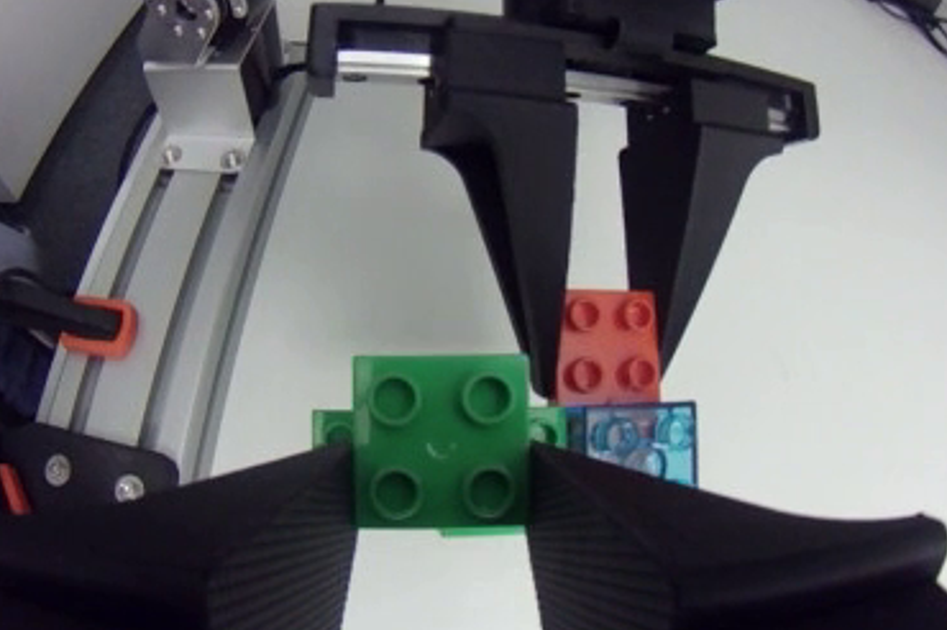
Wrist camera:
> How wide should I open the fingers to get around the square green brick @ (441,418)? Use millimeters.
Close to 31 mm.
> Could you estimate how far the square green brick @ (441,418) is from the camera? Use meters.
That's 0.102 m.
